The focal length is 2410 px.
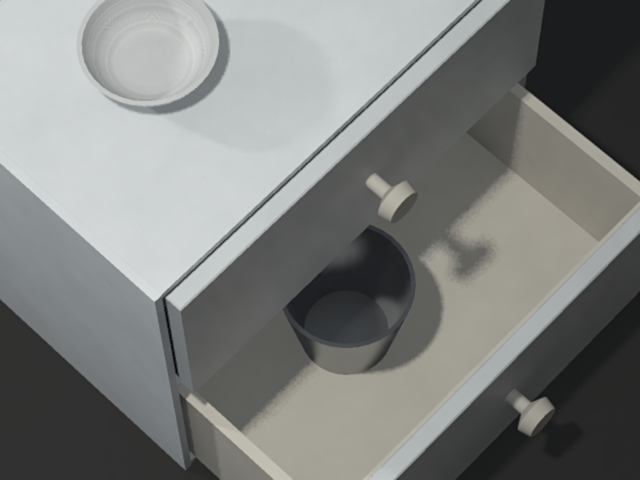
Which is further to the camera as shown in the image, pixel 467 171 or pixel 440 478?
pixel 467 171

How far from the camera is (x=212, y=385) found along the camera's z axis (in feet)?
5.33

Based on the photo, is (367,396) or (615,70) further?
(615,70)

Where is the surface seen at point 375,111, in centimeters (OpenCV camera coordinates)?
(3.2, -7.5, 140.8)

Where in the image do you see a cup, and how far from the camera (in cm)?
[355,304], 164.4 cm

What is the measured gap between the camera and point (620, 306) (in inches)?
64.39

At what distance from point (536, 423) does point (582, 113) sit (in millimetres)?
282

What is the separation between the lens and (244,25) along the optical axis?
1.42 meters

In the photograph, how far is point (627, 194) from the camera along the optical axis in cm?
157.7

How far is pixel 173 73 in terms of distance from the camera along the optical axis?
4.615 feet

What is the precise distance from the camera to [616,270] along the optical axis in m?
1.55

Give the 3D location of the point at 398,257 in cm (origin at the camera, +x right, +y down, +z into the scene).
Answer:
(5.2, 1.1, 158.2)

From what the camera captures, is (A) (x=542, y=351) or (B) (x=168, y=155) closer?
(B) (x=168, y=155)

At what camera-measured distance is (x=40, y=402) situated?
5.348 feet

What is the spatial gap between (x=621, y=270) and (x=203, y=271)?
326 millimetres

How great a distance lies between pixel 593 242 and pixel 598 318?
0.08m

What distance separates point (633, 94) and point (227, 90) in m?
0.42

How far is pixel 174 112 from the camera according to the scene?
1.40 meters
